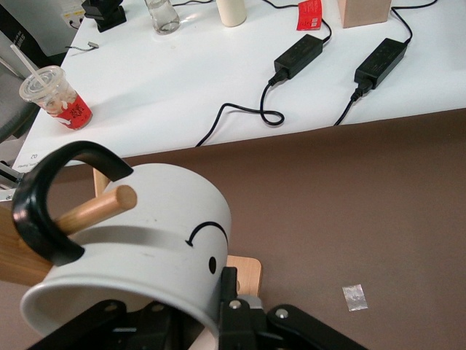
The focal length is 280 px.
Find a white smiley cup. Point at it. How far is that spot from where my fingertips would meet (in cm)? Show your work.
Where the fingertips would meet: at (217, 285), depth ≈ 16.4 cm
White smiley cup: at (161, 251), depth ≈ 12.2 cm
Ahead = object depth − fingertip depth = 12.2 − 16.4 = -4.2 cm
Right of the fingertips ≈ -2.2 cm
Down from the fingertips ≈ -3.0 cm
Straight-line distance = √(ahead² + right² + down²) = √((-4.2)² + (-2.2)² + (-3.0)²) = 5.6 cm
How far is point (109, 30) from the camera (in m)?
0.871
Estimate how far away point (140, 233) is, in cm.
12.5
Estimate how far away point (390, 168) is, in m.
0.444
